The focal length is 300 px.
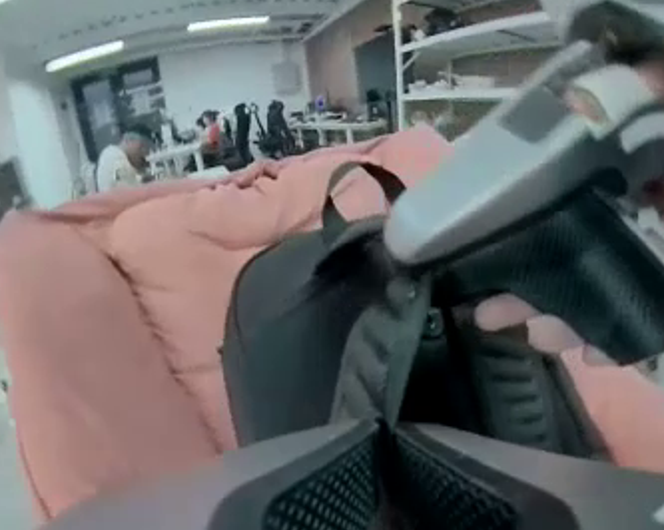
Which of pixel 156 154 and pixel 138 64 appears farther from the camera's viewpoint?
pixel 138 64

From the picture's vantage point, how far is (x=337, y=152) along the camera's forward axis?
1.435ft

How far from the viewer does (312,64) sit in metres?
5.27

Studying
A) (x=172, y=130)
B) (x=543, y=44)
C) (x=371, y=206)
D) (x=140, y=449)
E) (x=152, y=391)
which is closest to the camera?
(x=140, y=449)

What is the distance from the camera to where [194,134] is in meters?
4.44

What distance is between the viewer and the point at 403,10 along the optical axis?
2142 mm

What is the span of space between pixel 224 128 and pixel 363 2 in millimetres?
2685

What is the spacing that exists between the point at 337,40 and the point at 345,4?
0.58 m

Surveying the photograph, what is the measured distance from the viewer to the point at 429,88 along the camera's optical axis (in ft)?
7.18

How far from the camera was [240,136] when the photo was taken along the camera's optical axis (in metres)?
3.52

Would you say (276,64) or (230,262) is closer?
(230,262)

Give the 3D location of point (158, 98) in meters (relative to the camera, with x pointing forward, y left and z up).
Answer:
(5.054, 3.339, 3.104)

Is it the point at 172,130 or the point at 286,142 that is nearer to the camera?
the point at 172,130

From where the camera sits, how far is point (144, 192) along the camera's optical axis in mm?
339

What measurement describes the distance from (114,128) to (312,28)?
4150 mm

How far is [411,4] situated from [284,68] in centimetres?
395.6

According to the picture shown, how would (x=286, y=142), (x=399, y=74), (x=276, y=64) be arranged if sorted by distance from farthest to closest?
(x=276, y=64)
(x=286, y=142)
(x=399, y=74)

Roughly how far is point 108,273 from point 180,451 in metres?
0.19

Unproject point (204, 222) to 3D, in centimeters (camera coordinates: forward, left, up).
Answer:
(32.9, 14.2, 4.7)

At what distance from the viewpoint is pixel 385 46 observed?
110.33 inches

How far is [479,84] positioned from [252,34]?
5.19 metres

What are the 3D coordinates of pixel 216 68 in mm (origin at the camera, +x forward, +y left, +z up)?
(5075, 2260, 3658)

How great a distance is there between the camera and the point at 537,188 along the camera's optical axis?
0.216 ft
